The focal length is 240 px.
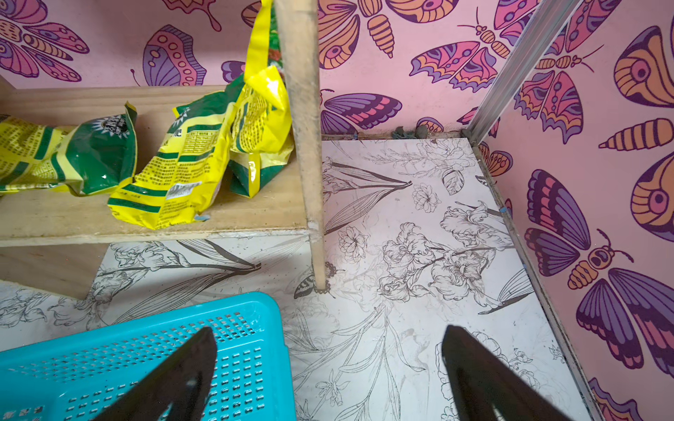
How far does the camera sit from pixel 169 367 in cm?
7.2

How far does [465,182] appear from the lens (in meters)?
0.498

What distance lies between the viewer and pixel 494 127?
548 millimetres

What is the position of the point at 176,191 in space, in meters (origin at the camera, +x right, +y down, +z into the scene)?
(-0.124, -0.011, 0.190)

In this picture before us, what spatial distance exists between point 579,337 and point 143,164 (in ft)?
2.126

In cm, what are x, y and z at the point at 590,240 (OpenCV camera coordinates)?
(39.2, 4.9, 35.7)

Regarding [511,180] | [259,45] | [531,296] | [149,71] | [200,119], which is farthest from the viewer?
[511,180]

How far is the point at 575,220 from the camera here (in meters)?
0.377

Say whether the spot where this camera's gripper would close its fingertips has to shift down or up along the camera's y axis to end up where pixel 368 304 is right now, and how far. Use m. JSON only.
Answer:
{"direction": "down", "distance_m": 0.097}

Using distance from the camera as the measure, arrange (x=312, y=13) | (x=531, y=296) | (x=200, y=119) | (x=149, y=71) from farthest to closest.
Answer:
(x=149, y=71) > (x=531, y=296) > (x=200, y=119) > (x=312, y=13)

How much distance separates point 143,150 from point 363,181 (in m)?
0.366

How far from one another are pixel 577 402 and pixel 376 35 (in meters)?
0.603

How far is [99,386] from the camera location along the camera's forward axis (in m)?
0.319

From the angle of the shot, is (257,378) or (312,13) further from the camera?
(257,378)

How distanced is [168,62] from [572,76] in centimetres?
68.9

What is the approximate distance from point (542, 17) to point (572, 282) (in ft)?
1.364

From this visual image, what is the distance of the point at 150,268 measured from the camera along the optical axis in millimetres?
406

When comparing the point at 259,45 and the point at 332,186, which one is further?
the point at 332,186

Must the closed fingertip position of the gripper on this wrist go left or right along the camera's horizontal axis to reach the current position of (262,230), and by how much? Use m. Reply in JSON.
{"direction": "left", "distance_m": 0.061}

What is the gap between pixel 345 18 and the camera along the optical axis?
1.329ft

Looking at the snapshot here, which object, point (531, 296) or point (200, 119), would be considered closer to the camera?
point (200, 119)

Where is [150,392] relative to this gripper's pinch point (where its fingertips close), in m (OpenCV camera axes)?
(-0.049, -0.004, -0.032)

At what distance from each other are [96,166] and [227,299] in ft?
0.574

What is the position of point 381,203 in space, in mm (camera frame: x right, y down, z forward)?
(100, -6, 474)

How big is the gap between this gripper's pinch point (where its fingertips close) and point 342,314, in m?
0.298

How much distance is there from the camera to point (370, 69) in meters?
0.474

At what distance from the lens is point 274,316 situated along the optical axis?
0.273 m
